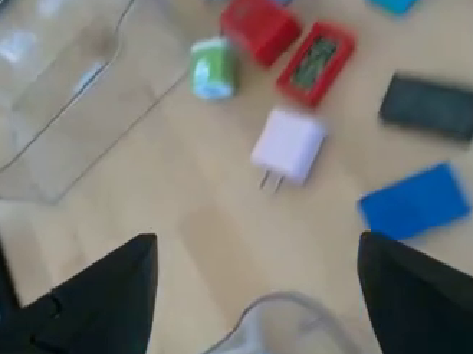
Pulling the blue block @ (416, 200) toward the side edge of the photo it's closest to: right or left? Answer: right
If this photo were printed on clear film and viewed from the front, would the pink block @ (289, 146) be on the right or left of the black block @ (432, 105)? Answer: left
Which appears later when sweeping across the photo from right to left, the pink block @ (289, 146) or the blue block @ (416, 200)? Answer: the pink block
Which way, right or left in the camera's view, would the black block @ (432, 105) move if kicked on the side turned toward the red block @ (260, 25)? Answer: right
